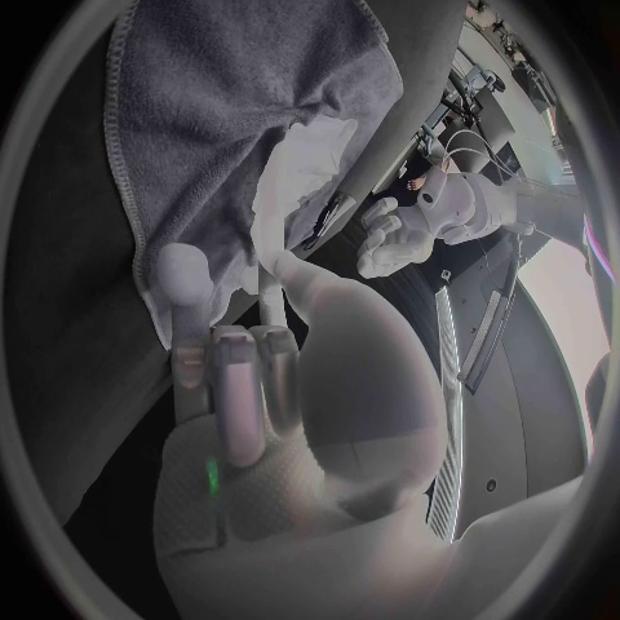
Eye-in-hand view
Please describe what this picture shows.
A fisheye wrist-camera view shows a pale robotic hand in the foreground near a hanging grey cloth with a white patch, with a second robotic hand and a cluttered background at the upper right.
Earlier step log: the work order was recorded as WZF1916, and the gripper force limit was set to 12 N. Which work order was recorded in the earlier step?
The recorded work order was WZF1916.
From this vantage point, how far off is pixel (202, 132) (centimeters)? A rough figure will do.
Maybe 6 cm.
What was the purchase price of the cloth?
The price of the cloth cannot be determined from the photo.
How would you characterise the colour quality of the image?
The image is largely desaturated, with mostly grey tones and only faint traces of colour.
